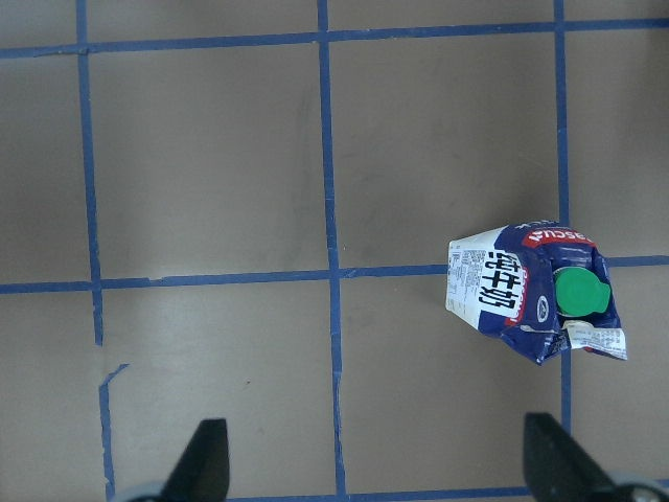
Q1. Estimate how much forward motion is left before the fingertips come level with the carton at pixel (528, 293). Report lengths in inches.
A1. About 7.3 in.

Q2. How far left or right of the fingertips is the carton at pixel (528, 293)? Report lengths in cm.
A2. Probably 12.3 cm to the right.

